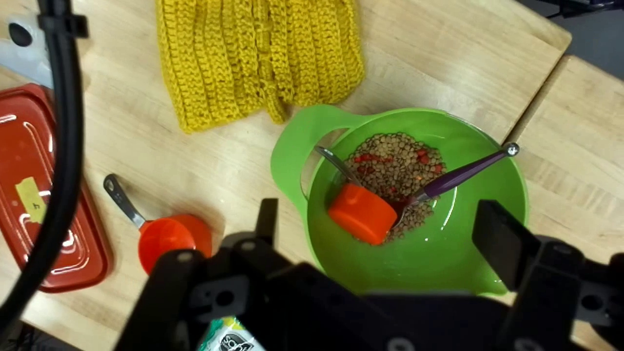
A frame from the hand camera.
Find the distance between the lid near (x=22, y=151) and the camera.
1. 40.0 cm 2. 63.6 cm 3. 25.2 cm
1. 40.0 cm
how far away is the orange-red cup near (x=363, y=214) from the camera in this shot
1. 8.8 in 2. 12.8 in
2. 12.8 in
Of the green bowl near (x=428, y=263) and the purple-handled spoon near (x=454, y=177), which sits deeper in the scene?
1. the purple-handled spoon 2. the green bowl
2. the green bowl
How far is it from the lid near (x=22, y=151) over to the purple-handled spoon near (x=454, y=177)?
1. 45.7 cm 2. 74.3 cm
1. 45.7 cm
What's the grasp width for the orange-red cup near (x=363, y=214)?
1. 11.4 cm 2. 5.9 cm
2. 5.9 cm
